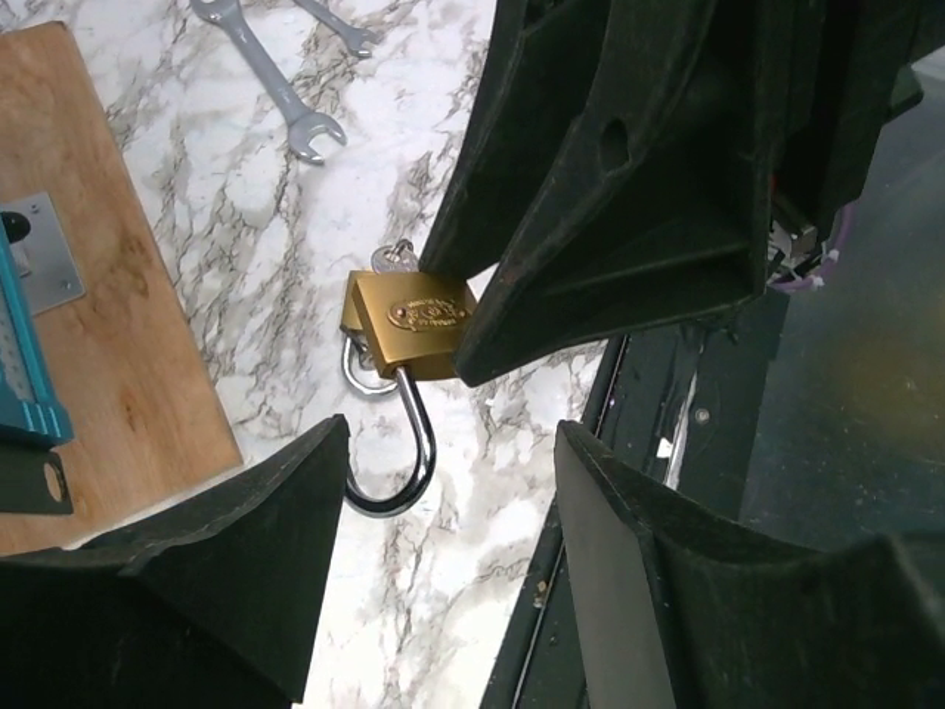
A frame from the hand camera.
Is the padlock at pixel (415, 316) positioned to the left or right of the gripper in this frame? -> Left
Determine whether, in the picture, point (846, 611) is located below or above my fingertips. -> Below
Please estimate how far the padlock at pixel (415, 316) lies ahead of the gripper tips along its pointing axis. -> 0.030 m
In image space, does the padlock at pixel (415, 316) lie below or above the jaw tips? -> Above
